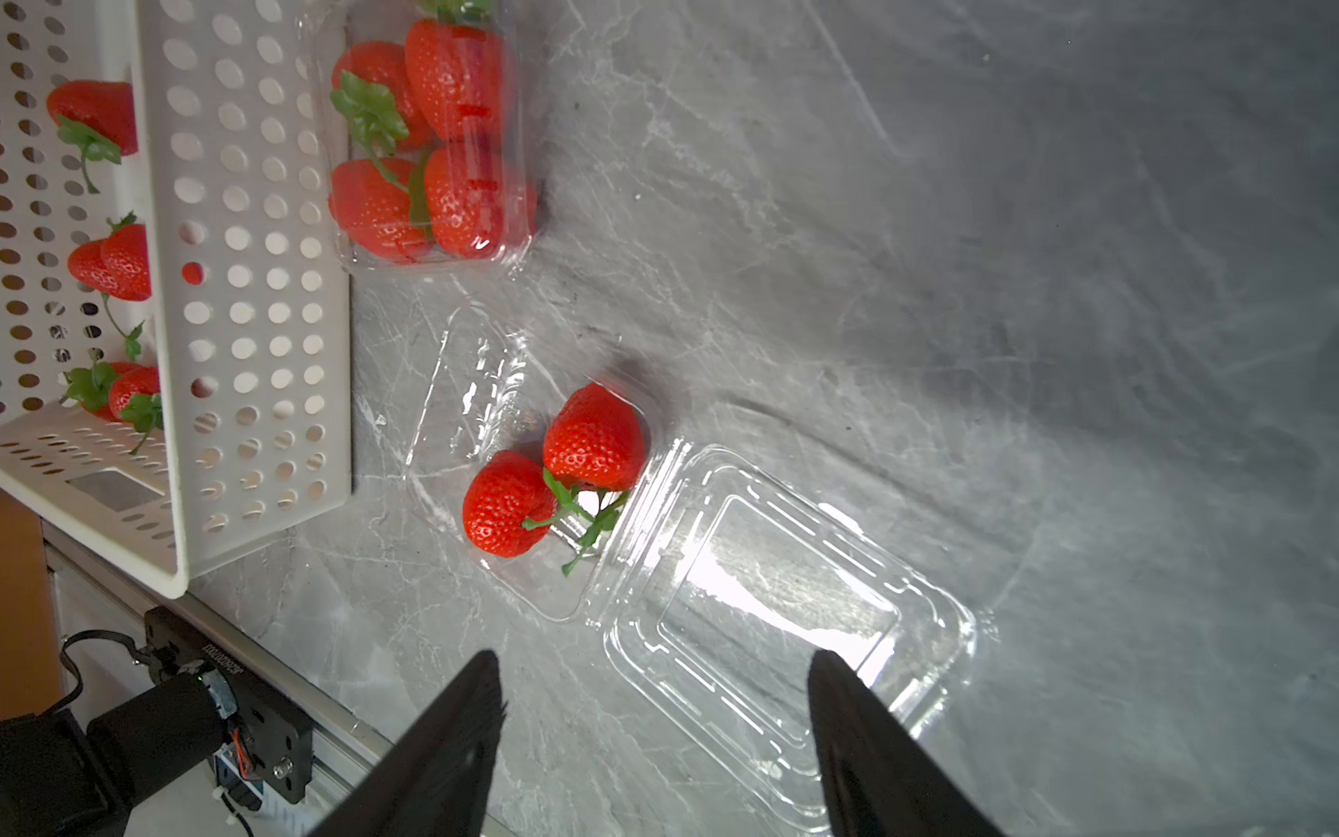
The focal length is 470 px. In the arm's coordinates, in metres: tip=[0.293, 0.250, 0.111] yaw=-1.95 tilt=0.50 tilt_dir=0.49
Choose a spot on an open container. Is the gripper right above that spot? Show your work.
Open container: at (472, 392)
Going straight down, the gripper lands at: (755, 512)
Gap right in the image ≈ -0.140 m
Gap up in the image ≈ 0.038 m
Image right, in the arm's axes = (cos(yaw), sin(yaw)) = (cos(-1.95), sin(-1.95)) = (-0.370, -0.929)
Image up, in the arm's axes = (-sin(yaw), cos(yaw)) = (0.929, -0.370)
Move = gap right · image right + gap up · image up = -0.140 · (-0.370, -0.929) + 0.038 · (0.929, -0.370) = (0.087, 0.116) m
Goal = tip + move = (0.293, 0.250) + (0.087, 0.116) = (0.380, 0.366) m
Length of the move = √(0.087² + 0.116²) = 0.145 m
Lined up (within 0.02 m)? 0.145 ≥ 0.02, so no
